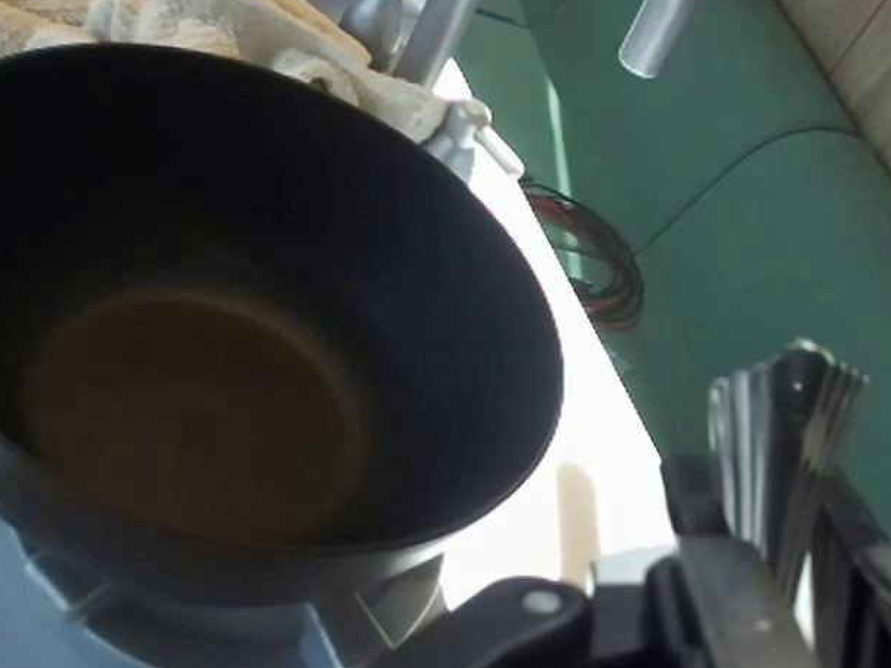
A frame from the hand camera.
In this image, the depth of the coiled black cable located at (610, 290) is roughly 185.6 cm.
